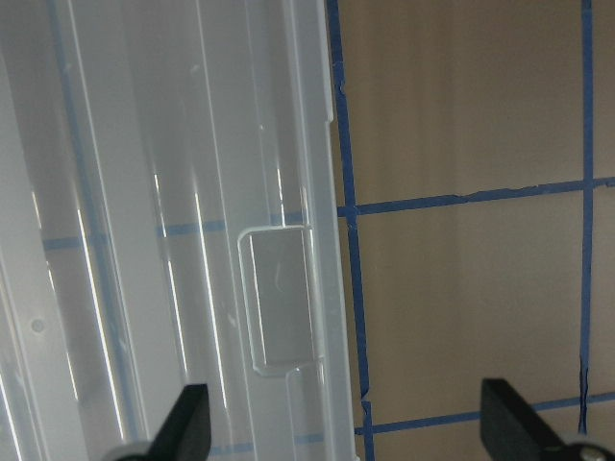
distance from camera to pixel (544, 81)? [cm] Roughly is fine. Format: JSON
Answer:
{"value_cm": 42}
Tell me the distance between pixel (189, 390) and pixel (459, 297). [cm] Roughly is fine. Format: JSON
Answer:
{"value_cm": 37}
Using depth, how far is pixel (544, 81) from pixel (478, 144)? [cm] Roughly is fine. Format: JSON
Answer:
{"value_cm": 8}
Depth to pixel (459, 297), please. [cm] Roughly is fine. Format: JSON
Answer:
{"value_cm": 46}
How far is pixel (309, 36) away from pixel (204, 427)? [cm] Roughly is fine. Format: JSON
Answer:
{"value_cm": 18}
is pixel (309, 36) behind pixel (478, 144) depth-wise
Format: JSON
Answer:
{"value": false}
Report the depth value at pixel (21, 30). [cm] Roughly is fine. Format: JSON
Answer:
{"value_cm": 38}
